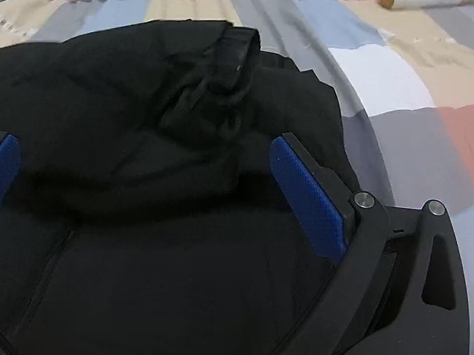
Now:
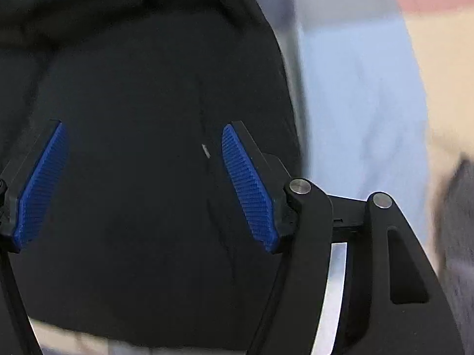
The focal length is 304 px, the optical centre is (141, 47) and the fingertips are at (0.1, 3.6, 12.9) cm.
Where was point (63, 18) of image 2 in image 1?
[99, 199]
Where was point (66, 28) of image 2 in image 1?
[98, 208]
